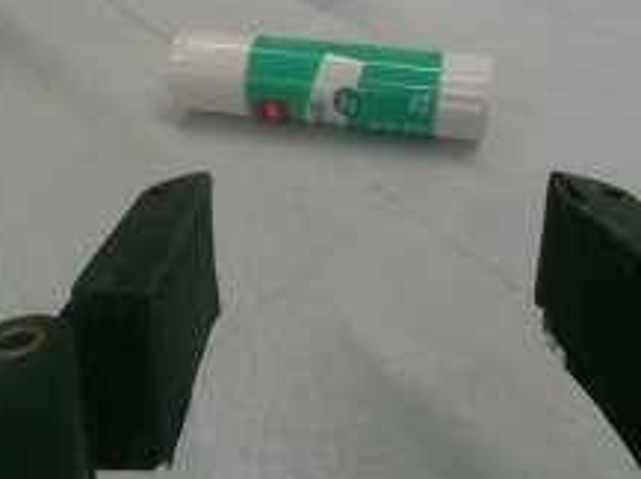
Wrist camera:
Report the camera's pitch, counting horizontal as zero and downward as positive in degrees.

54

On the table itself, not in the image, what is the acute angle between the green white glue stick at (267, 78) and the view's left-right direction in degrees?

12

